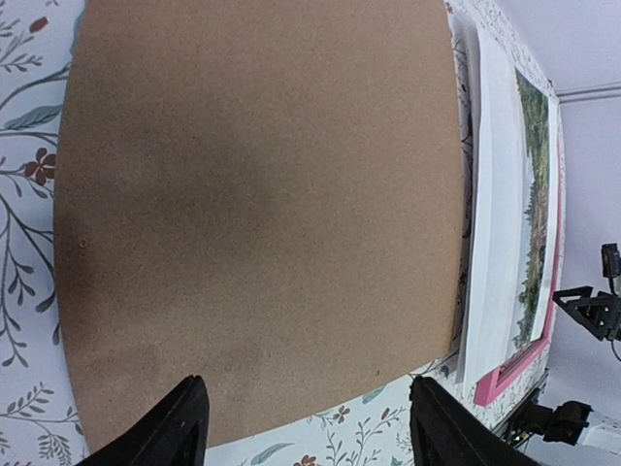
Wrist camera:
To center the brown backing board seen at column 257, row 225 on the tool axis, the gripper moves 0.026 metres to the left and 0.018 metres up.
